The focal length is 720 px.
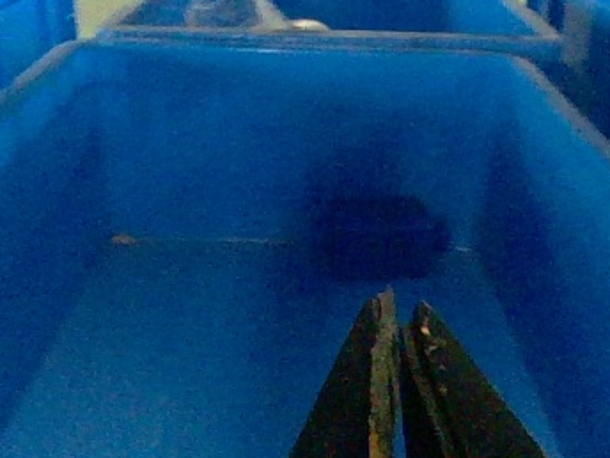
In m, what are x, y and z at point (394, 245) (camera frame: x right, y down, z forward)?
(0.063, 0.011, 0.504)

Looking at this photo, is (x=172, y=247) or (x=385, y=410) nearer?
(x=385, y=410)

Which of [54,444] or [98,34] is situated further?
[98,34]

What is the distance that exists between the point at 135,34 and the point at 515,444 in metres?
0.492

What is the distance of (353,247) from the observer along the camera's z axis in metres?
0.504

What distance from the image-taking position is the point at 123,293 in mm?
507

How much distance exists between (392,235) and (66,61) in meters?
0.248

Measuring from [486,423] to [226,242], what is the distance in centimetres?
48.8

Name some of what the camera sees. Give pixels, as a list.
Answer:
- large empty blue bin (286, 71)

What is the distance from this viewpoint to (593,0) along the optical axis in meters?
0.679

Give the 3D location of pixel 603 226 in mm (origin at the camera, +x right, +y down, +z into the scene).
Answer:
(138, -1, 326)

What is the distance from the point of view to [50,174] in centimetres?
44.3

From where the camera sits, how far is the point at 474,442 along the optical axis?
7.3cm

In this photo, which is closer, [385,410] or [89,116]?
[385,410]

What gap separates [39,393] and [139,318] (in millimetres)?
81

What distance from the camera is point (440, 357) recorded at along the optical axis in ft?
0.285

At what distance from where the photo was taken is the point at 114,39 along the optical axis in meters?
0.505

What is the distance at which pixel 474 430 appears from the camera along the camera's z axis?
0.075 metres
